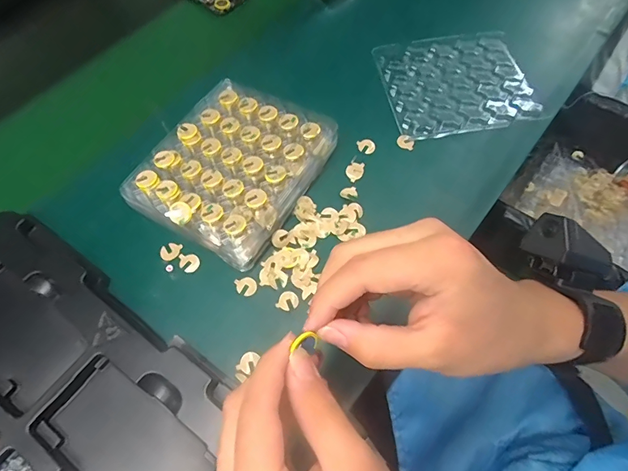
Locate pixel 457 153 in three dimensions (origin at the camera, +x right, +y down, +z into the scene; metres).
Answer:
(0.159, -0.091, 0.457)

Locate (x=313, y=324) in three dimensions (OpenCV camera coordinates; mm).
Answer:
(0, 50, 232)

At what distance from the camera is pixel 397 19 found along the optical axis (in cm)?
80.9

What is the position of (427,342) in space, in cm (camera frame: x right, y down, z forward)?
(6.2, 5.9, 22.6)

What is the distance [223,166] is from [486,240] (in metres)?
0.379

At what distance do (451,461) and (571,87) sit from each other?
1.441ft

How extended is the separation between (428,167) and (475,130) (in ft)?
0.233

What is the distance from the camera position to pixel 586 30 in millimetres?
533

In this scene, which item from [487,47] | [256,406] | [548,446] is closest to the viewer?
[256,406]

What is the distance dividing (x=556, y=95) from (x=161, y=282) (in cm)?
47.9

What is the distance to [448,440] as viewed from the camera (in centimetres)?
42.4

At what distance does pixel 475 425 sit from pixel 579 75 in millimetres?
424

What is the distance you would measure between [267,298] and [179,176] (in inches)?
5.64

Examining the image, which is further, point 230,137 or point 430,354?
point 230,137

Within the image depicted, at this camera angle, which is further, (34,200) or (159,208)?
(34,200)

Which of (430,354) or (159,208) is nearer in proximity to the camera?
(430,354)

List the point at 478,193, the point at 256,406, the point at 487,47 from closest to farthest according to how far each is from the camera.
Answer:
the point at 256,406
the point at 478,193
the point at 487,47

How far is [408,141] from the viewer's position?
45.4cm

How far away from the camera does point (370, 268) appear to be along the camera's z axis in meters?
0.219

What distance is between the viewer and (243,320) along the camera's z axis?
0.368 m

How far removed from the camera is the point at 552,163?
0.700m

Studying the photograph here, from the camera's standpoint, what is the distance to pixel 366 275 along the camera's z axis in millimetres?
219

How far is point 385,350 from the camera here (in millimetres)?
226
